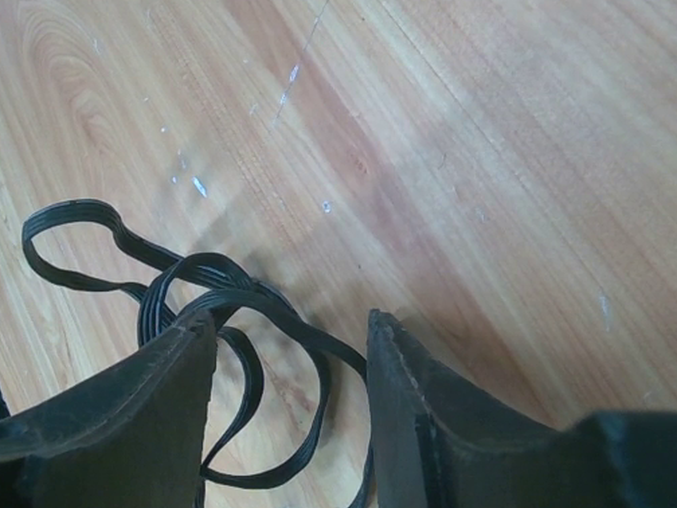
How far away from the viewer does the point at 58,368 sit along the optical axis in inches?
10.57

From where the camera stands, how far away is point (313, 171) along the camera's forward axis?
6.44 inches

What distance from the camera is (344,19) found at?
0.15m

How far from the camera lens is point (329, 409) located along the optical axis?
0.560 feet

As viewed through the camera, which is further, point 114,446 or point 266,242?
point 266,242

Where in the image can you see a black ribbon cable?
(187, 280)

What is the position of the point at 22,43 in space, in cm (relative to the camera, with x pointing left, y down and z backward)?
(14.4, -9.6, -25.3)

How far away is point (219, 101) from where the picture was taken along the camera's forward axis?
0.18 metres

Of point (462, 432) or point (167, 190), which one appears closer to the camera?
point (462, 432)

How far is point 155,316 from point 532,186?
119 millimetres

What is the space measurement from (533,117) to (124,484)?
106mm

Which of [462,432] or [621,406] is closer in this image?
[462,432]

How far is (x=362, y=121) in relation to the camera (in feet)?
0.50

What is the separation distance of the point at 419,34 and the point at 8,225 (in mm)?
238

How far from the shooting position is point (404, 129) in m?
0.14

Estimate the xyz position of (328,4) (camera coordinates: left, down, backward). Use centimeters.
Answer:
(0.3, -6.7, -15.4)

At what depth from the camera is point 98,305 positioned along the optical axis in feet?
0.79

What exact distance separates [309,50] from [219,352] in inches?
4.07
